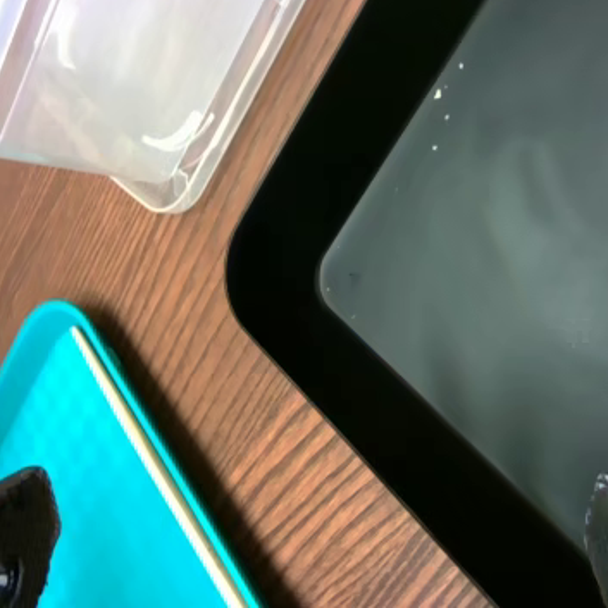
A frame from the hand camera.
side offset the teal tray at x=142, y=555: Left: 86 millimetres.
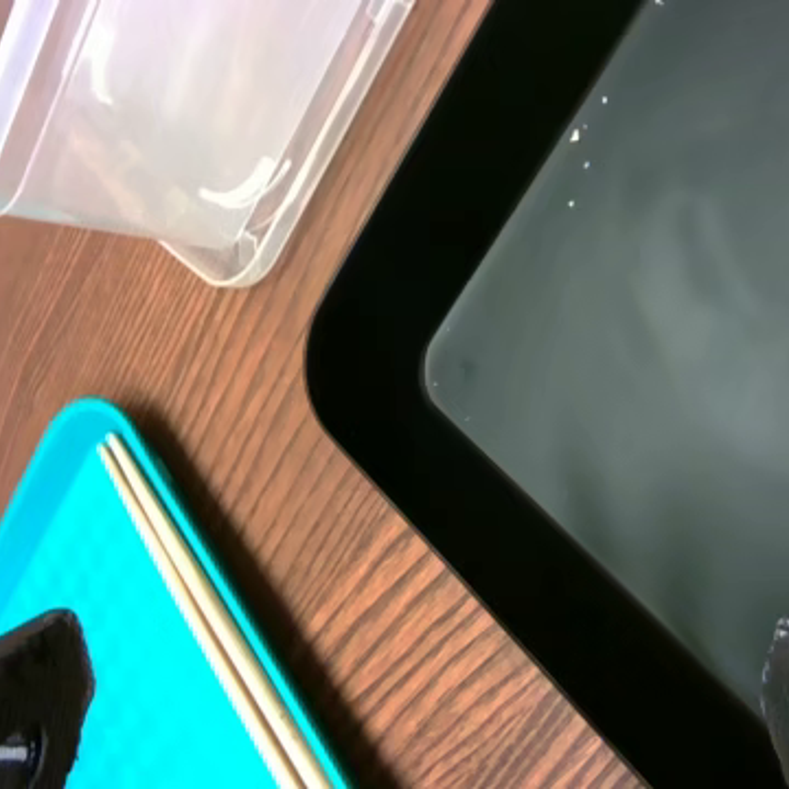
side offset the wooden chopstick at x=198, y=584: Left: 84 millimetres.
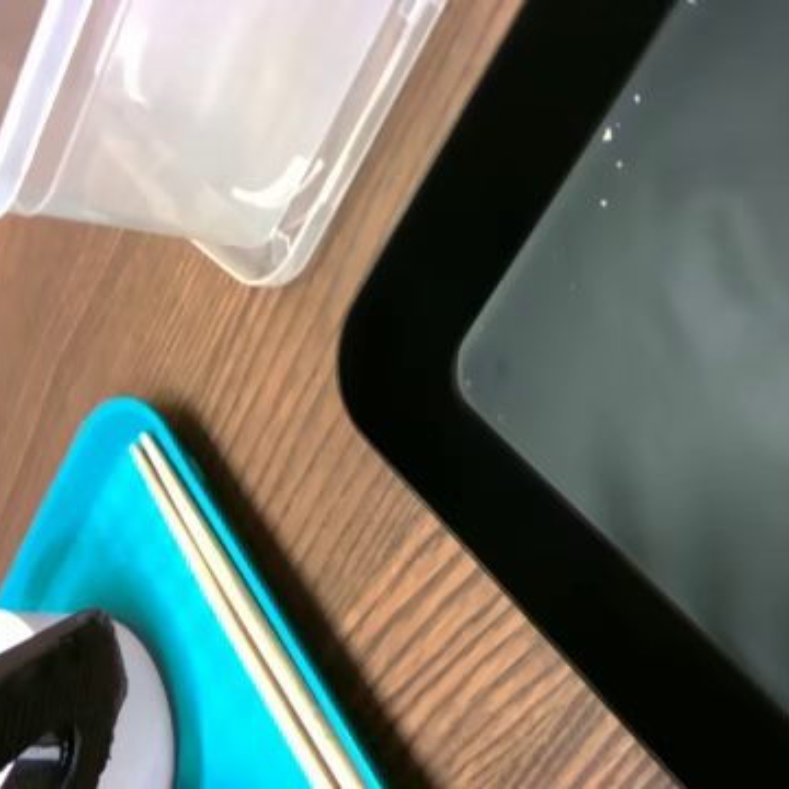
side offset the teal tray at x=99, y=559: Left: 168 millimetres.
